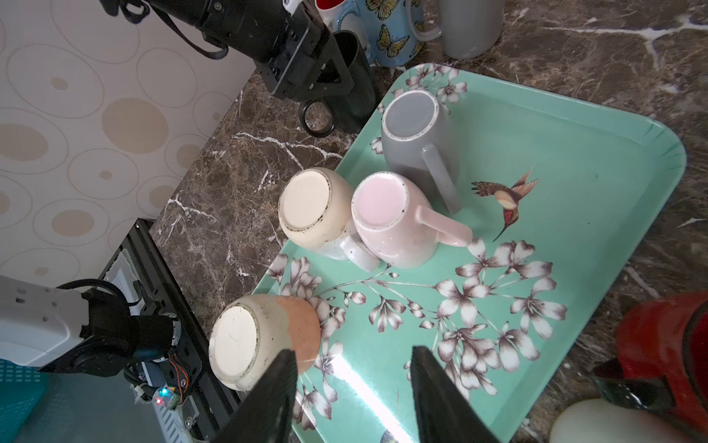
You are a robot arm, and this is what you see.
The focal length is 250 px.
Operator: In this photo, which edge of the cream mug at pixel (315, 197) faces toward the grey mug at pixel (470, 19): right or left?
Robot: Right
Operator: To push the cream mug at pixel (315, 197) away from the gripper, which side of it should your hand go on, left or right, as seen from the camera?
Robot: Right
